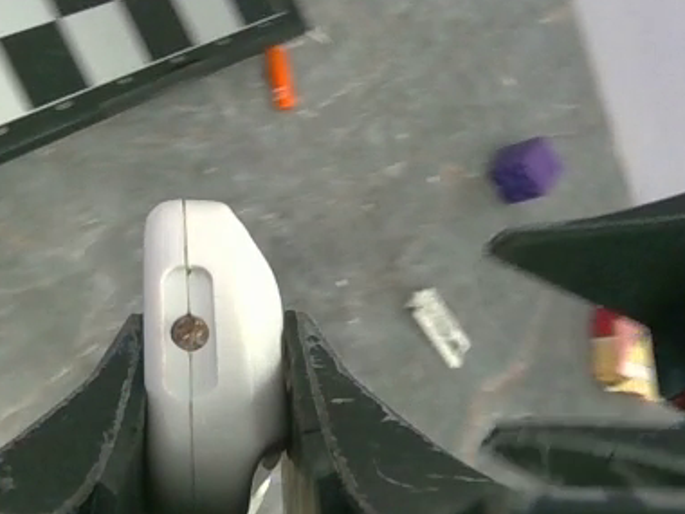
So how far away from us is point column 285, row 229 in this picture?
Point column 285, row 229 sits about 0.453 metres away.
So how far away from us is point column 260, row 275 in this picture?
Point column 260, row 275 sits about 0.113 metres away.
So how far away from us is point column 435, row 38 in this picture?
Point column 435, row 38 sits about 0.589 metres away.
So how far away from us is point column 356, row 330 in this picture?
Point column 356, row 330 sits about 0.477 metres away.
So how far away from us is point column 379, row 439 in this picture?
Point column 379, row 439 sits about 0.089 metres away.
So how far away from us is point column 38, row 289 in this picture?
Point column 38, row 289 sits about 0.342 metres away.
